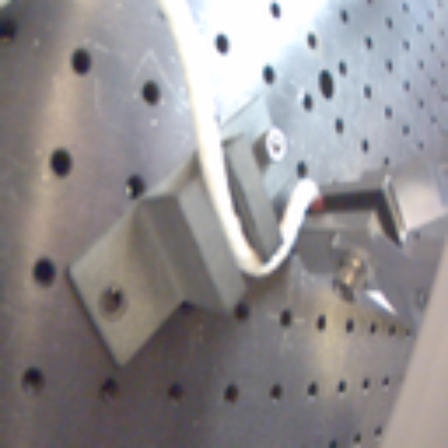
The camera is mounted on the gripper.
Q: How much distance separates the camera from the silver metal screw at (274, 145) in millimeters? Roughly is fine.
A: 141 millimeters
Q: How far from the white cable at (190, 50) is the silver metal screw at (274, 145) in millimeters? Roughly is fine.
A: 65 millimeters
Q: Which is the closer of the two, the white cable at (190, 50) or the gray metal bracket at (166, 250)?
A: the white cable
